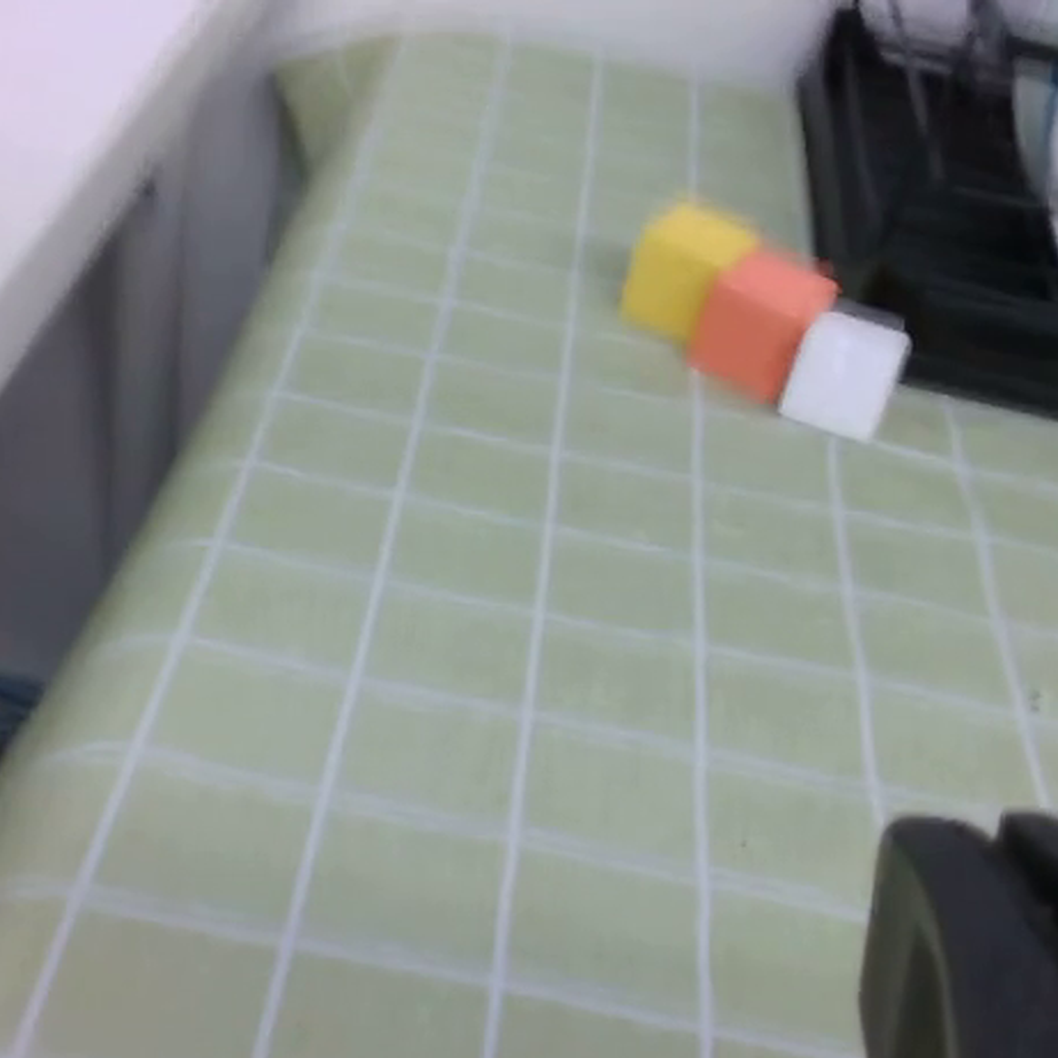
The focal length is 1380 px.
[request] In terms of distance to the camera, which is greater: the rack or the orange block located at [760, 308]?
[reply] The rack.
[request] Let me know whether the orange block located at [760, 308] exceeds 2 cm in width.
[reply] Yep.
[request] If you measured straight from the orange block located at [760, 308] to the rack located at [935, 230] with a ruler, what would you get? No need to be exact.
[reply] 13 cm.
